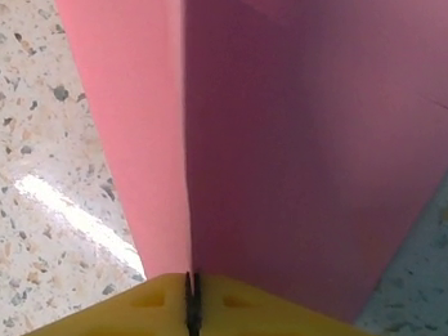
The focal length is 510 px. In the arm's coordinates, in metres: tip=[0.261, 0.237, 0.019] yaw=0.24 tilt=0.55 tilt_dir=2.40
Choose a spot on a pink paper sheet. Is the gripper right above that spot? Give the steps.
Pink paper sheet: pixel (298, 8)
Spot straight below the gripper: (211, 281)
Error right in the picture: about 0.019 m
Error up in the picture: about 0.054 m
Picture right, in the arm's axes = (cos(yaw), sin(yaw)) = (cos(0.24), sin(0.24)) = (0.971, 0.238)
Picture up, in the arm's axes = (-sin(yaw), cos(yaw)) = (-0.238, 0.971)
Move = error right * picture right + error up * picture up = 0.019 * (0.971, 0.238) + 0.054 * (-0.238, 0.971) = (0.006, 0.057) m
New position = tip + move = (0.261, 0.237) + (0.006, 0.057) = (0.267, 0.294) m
Length of the move = sqrt(0.006^2 + 0.057^2) = 0.057 m
Lined up (within 0.02 m)? 0.057 >= 0.02, so no
